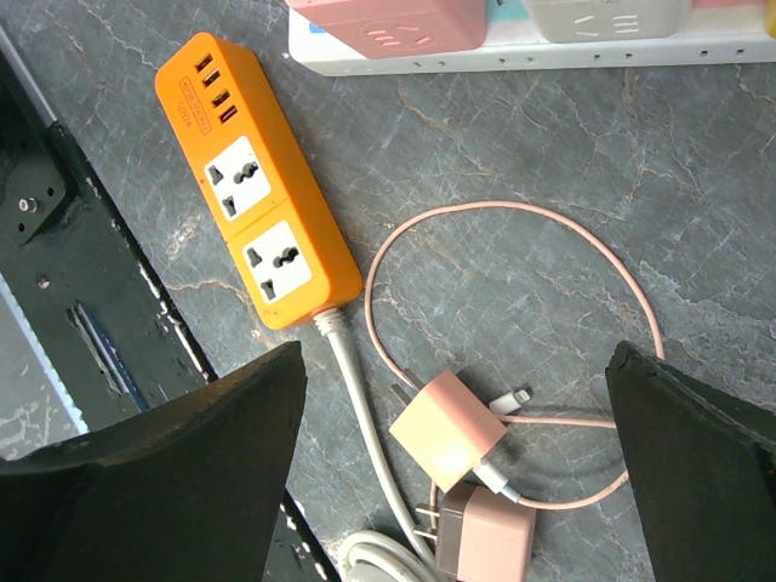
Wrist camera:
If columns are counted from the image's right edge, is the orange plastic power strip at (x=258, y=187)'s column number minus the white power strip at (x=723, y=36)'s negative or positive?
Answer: Positive
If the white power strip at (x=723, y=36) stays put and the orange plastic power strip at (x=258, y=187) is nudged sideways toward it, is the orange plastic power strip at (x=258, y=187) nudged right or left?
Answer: Right
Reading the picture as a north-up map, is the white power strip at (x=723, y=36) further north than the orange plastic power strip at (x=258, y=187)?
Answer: Yes
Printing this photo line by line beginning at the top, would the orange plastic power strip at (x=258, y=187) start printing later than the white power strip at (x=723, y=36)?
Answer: Yes
